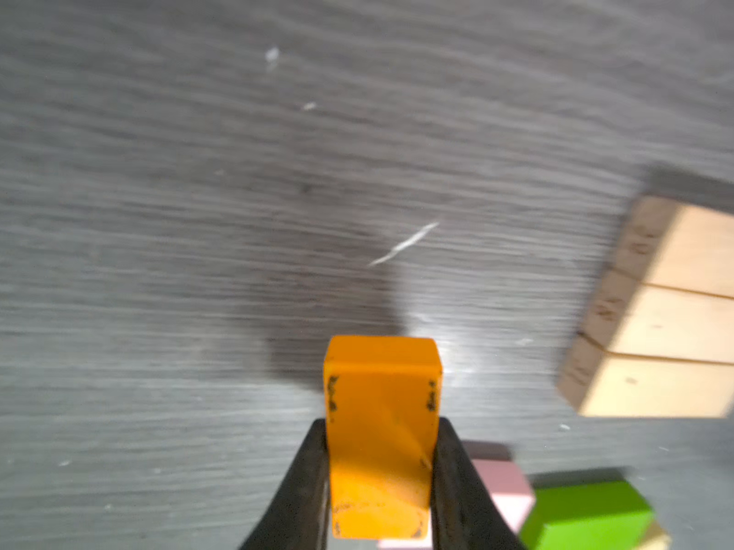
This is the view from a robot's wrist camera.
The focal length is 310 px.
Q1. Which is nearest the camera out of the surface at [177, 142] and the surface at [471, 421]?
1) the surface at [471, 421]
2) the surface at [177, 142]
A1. 2

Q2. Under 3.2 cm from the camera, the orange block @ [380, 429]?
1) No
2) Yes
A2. 1

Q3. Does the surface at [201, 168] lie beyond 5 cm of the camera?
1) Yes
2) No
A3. 1

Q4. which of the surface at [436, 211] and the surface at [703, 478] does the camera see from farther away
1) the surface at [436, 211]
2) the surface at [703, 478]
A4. 2

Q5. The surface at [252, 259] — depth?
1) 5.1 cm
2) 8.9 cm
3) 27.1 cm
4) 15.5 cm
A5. 2

